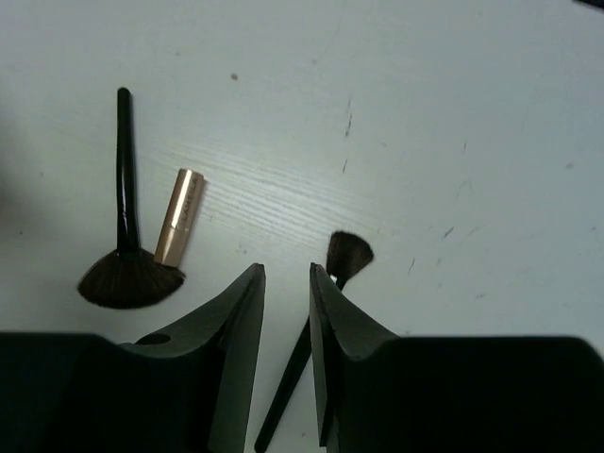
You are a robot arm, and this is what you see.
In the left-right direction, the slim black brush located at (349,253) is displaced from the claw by four centimetres to the right.
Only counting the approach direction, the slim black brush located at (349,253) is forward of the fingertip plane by ten centimetres.
